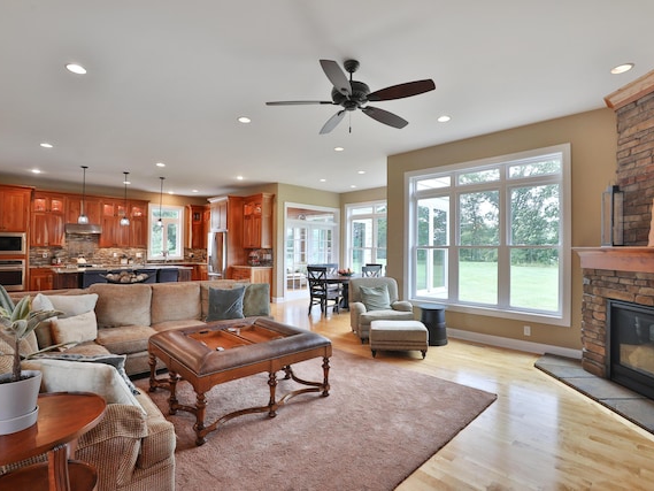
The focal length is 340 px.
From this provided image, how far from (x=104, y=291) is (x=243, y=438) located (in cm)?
254

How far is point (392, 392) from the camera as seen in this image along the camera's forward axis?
3.17m

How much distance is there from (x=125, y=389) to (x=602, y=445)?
3.09 m

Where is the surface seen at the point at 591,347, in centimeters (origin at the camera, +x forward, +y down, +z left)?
(361, 112, -290)

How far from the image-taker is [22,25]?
8.24ft

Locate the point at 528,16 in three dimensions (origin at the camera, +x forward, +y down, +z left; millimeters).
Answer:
(2326, -1608, -1414)

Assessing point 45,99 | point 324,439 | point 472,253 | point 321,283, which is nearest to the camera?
point 324,439

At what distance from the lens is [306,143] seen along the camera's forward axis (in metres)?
5.27

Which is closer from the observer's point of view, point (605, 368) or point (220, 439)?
point (220, 439)

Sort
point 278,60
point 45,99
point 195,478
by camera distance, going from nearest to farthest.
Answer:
1. point 195,478
2. point 278,60
3. point 45,99

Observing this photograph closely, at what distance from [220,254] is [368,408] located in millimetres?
7143

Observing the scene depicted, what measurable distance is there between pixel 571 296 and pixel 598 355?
0.80m

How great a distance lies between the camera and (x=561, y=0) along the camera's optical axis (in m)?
2.16

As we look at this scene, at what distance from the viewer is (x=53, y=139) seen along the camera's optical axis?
519 centimetres

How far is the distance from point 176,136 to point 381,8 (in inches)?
148

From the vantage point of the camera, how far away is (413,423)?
2628mm

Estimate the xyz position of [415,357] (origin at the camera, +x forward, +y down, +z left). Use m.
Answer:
(4.21, 1.41, -1.12)

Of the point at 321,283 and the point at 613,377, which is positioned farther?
the point at 321,283

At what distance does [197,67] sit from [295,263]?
6416 millimetres

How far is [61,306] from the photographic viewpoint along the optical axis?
10.9ft

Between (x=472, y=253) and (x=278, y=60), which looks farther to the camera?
(x=472, y=253)

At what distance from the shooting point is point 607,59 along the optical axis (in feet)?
9.33

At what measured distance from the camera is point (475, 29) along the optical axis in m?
2.47
